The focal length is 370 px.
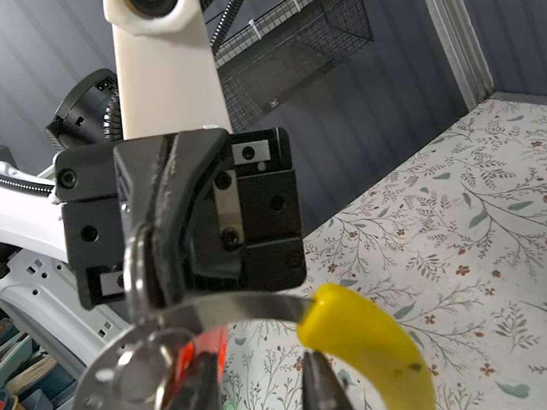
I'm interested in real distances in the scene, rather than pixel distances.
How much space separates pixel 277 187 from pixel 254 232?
2.1 cm

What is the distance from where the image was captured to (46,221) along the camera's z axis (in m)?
0.318

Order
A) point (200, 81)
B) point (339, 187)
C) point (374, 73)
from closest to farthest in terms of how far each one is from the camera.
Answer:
point (200, 81), point (374, 73), point (339, 187)

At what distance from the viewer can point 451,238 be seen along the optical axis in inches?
21.91

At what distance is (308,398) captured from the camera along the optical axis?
0.289 feet

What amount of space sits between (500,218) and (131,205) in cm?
56.2

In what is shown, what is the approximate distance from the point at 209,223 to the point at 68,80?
633mm

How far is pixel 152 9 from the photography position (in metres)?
0.136

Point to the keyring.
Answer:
(247,303)

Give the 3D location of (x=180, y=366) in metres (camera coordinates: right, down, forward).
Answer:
(-0.020, 0.032, 0.082)

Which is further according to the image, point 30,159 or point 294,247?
point 30,159

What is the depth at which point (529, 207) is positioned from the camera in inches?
20.44

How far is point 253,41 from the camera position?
0.658m

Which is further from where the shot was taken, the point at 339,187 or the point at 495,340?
the point at 339,187

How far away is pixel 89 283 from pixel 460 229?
0.529 metres

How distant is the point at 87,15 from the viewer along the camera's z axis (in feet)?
1.962

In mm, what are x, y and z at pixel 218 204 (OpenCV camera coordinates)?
(-22, -1, 145)

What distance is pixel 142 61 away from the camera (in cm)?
14.8
